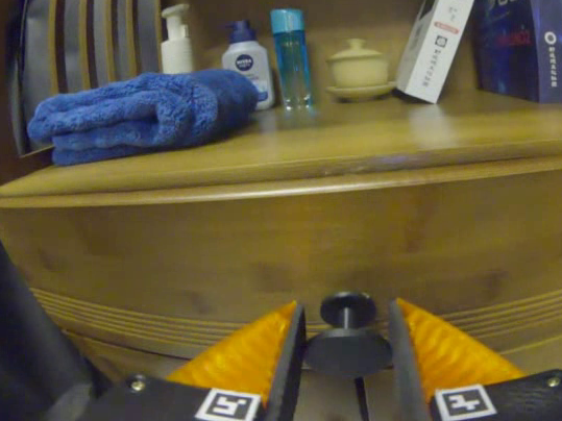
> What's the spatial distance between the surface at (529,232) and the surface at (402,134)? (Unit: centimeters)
8.9 cm
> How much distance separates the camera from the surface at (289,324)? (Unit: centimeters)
12.8 cm
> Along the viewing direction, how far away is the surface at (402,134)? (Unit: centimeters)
16.9 cm
